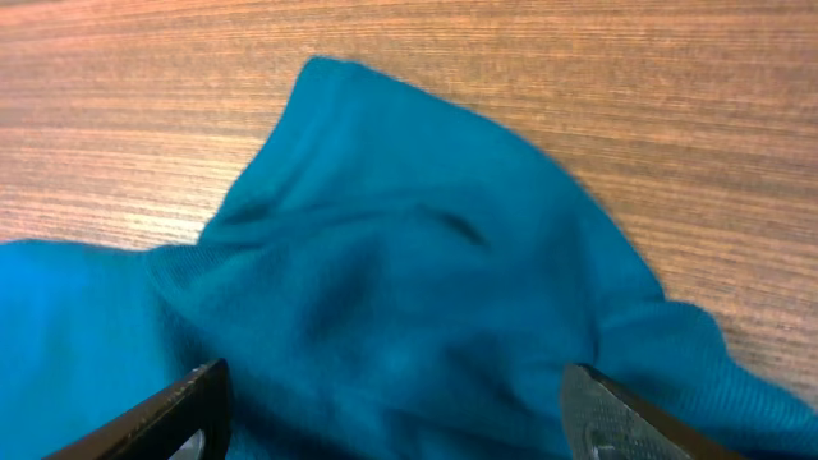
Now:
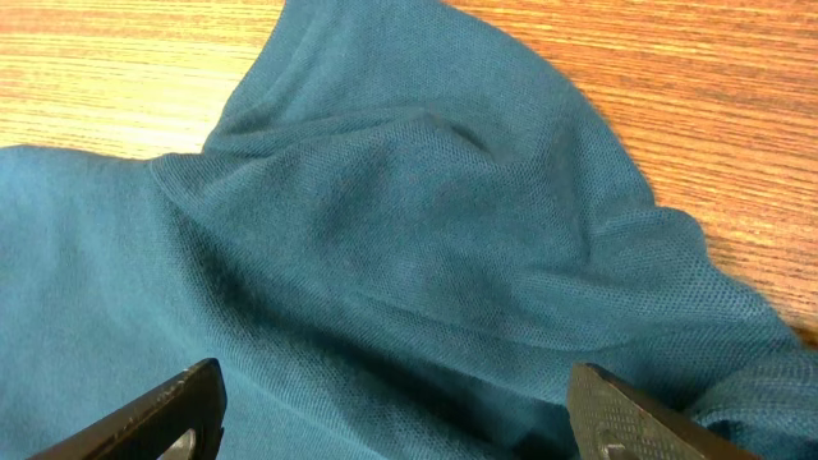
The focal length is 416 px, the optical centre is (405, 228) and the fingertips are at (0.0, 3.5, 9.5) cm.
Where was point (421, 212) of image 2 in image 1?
[413, 306]
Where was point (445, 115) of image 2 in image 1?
[440, 205]
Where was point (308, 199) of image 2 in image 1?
[296, 294]
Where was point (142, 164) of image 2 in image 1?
[136, 256]
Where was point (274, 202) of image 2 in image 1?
[261, 296]
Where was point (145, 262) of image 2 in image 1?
[127, 358]
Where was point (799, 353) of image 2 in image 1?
out of view
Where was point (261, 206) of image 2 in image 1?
[248, 300]
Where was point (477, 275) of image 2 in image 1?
[475, 372]
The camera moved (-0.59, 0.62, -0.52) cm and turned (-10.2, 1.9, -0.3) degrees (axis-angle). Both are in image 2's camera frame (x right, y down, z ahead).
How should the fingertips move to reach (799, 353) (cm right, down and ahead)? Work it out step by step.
Match in image 1: out of view, so can't triangulate
Estimated depth ~ 11.1 cm
Right of the camera = (x - centre x) * depth / focal length = (799 - 405) * 11.1 / 416 = 10.5 cm
Down from the camera = (y - centre y) * depth / focal length = (353 - 228) * 11.1 / 416 = 3.3 cm
From the fingertips = (right, down, depth) - fingertips = (10.5, 3.3, 11.1) - (0.0, 3.5, 9.5) = (10.5, -0.2, 1.6) cm
Between the fingers? no
